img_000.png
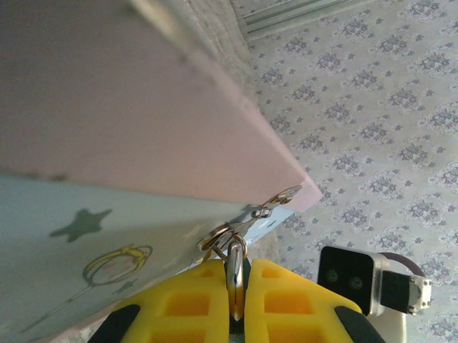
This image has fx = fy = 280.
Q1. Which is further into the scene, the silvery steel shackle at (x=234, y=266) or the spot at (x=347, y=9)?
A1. the spot at (x=347, y=9)

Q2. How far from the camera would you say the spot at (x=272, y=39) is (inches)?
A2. around 26.6 in

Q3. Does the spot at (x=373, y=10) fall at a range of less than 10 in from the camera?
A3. nope

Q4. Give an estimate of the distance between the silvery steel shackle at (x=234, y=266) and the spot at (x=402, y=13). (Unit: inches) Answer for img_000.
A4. around 28.0 in

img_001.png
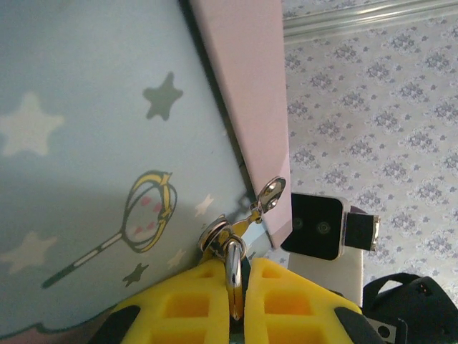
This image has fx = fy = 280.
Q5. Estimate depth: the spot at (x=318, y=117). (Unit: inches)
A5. around 26.2 in

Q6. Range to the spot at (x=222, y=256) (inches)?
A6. around 3.2 in

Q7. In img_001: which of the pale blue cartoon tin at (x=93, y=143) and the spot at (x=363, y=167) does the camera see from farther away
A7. the spot at (x=363, y=167)

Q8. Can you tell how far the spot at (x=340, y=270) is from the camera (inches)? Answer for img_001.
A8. around 7.2 in

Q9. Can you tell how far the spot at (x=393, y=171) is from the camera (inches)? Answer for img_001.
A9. around 25.0 in

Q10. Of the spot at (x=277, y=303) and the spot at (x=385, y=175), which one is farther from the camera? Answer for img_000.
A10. the spot at (x=385, y=175)

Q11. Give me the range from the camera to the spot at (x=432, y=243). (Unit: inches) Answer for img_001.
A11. around 24.1 in

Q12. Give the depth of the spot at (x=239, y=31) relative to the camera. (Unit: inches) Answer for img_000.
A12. around 22.1 in

